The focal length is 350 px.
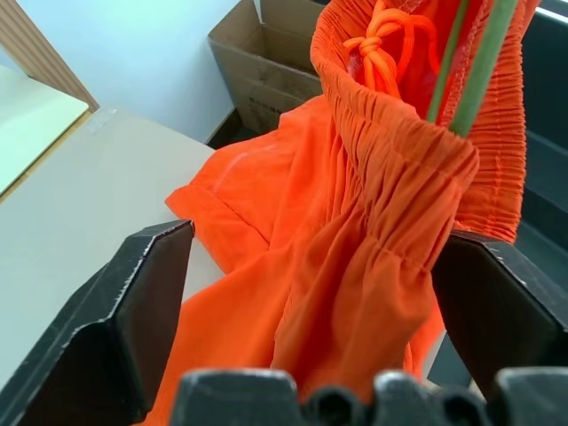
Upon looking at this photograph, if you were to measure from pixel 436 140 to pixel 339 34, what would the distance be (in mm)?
77

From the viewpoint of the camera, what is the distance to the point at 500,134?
10.4 cm

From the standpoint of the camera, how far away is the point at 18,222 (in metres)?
0.349

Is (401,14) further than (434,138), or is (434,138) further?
(401,14)

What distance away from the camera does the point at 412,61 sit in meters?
0.124

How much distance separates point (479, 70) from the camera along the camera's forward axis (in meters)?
0.072

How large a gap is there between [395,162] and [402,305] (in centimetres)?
2.9

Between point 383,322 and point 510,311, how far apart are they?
2.4 centimetres

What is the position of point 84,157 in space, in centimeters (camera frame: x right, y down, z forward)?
(-21.6, -6.0, 38.5)

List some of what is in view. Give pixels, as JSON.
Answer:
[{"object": "green wire hanger", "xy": [484, 61]}]

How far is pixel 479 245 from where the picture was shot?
72 mm

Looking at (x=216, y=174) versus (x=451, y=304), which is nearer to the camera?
(x=451, y=304)

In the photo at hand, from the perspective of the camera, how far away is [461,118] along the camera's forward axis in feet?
0.250

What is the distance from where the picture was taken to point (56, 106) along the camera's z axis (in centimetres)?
44.5

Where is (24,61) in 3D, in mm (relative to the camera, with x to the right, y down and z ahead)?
(-306, -180, 414)

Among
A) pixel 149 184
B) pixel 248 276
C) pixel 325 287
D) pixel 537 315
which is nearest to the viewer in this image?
pixel 537 315

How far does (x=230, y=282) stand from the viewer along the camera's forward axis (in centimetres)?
23.7
